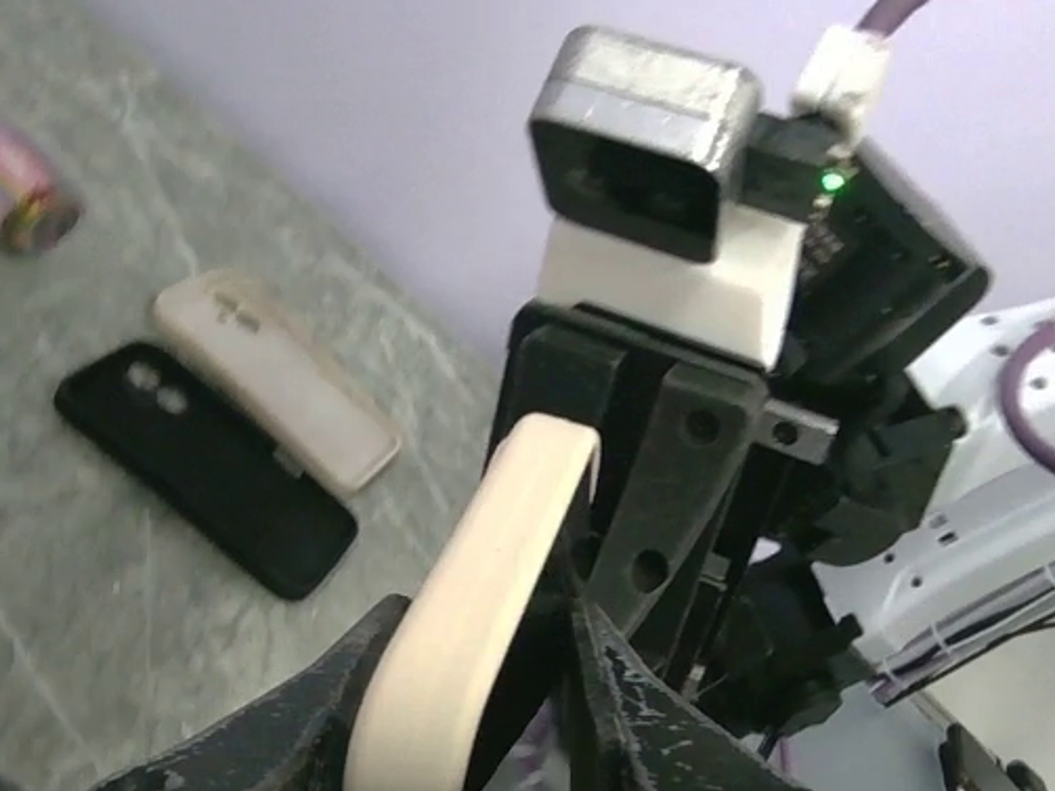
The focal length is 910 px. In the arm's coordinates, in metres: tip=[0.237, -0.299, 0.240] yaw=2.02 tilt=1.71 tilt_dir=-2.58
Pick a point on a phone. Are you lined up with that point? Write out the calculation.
Phone: pixel (133, 399)
Where the gripper would land if lowered straight down: below the picture
Error right in the picture: about -0.063 m
Error up in the picture: about 0.266 m
Picture right, in the arm's axes = (cos(yaw), sin(yaw)) = (cos(2.02), sin(2.02)) = (-0.434, 0.901)
Picture up, in the arm's axes = (-sin(yaw), cos(yaw)) = (-0.901, -0.434)
Move = error right * picture right + error up * picture up = -0.063 * (-0.434, 0.901) + 0.266 * (-0.901, -0.434) = (-0.212, -0.172) m
Goal = tip + move = (0.237, -0.299) + (-0.212, -0.172) = (0.025, -0.471) m
Distance to move = sqrt((-0.212)^2 + (-0.172)^2) = 0.273 m
Lined up (within 0.02 m)? 0.273 >= 0.02, so no
